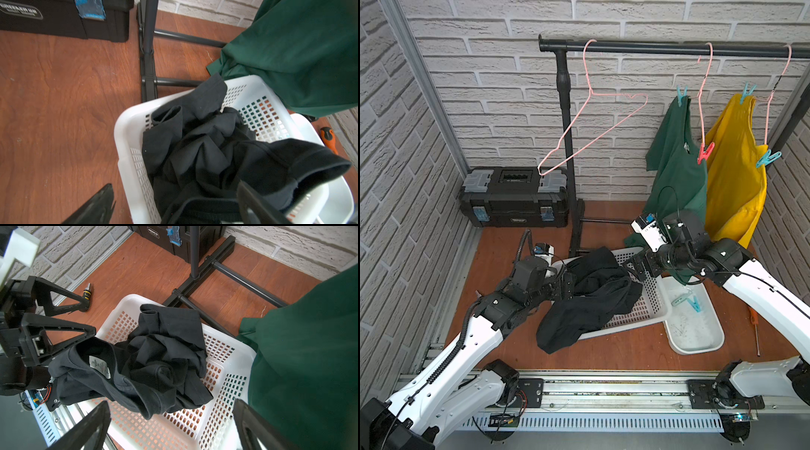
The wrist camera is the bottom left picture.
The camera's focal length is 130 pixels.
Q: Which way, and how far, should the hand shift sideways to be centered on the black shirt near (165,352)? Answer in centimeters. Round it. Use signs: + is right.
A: -2
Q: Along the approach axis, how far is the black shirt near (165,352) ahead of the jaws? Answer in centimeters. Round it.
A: 19
